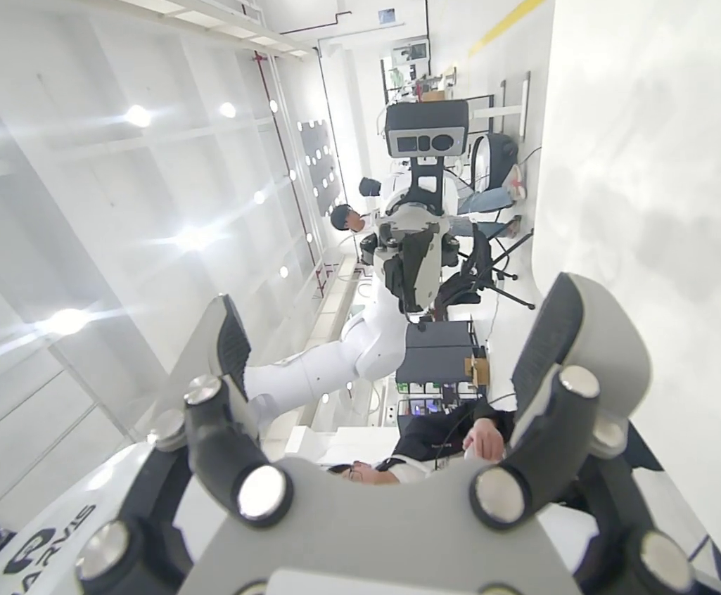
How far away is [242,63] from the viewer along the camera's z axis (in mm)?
5718

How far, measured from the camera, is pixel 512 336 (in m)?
3.222

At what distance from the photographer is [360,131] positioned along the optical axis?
641.5 centimetres

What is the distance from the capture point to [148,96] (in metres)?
4.327

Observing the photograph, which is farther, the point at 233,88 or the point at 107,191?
the point at 233,88

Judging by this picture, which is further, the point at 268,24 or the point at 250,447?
the point at 268,24

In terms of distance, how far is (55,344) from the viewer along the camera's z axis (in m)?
3.927

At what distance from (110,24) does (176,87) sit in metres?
0.889

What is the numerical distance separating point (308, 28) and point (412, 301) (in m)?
7.522

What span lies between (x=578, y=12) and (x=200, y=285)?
214.68 inches

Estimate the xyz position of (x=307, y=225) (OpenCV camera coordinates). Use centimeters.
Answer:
(-120.6, -170.6, 732.6)

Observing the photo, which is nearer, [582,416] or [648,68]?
[582,416]

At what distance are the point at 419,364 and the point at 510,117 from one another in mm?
3783

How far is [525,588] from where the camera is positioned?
49 mm

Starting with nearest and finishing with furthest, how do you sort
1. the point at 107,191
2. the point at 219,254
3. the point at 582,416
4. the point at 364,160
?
the point at 582,416 → the point at 107,191 → the point at 219,254 → the point at 364,160

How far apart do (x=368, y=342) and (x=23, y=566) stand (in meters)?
0.387

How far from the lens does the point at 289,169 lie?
6862 mm

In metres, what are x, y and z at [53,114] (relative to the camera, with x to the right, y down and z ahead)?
(-3.309, -2.009, 3.547)

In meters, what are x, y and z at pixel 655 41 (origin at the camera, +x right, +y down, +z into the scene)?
(0.228, -0.198, 0.208)

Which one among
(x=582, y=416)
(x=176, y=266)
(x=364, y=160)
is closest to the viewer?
(x=582, y=416)

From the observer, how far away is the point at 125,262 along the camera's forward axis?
164.33 inches

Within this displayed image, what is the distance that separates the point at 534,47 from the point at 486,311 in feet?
10.337

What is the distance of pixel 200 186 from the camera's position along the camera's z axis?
4.974 metres
